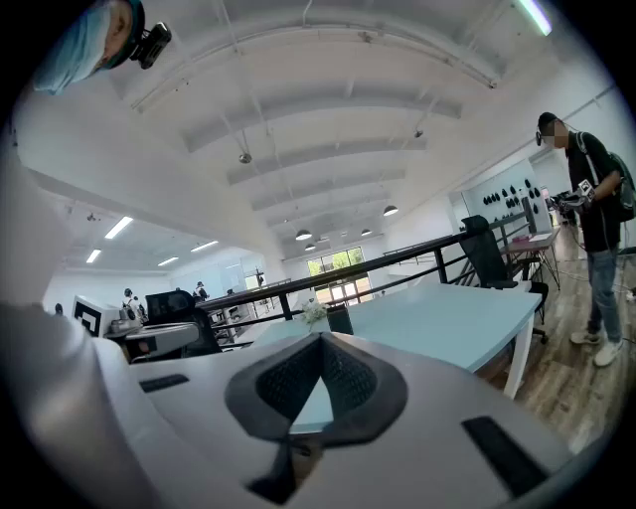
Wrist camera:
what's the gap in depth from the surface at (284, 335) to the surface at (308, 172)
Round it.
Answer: 11 feet.
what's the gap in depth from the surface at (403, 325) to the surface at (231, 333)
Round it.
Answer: 6 feet.
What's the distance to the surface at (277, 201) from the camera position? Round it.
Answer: 16 feet.
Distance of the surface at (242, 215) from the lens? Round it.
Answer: 14 feet.
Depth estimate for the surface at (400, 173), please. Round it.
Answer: 16 feet.
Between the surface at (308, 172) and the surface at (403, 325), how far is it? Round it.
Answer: 15 feet.
